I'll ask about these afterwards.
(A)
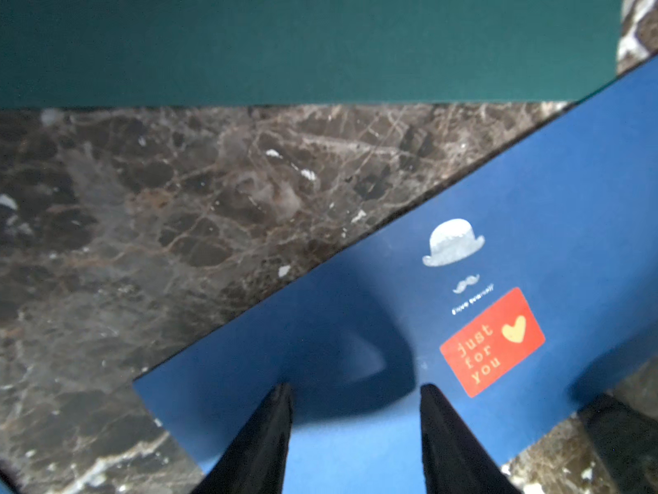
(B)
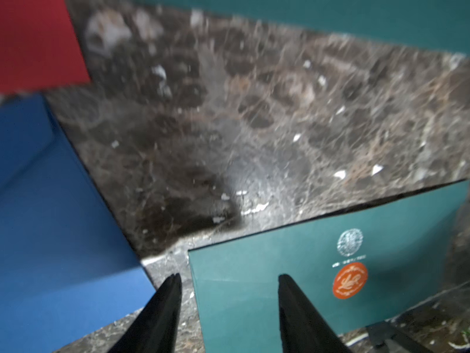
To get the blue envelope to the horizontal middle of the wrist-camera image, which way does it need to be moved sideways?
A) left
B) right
B) right
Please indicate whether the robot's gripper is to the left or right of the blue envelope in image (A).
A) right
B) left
B) left
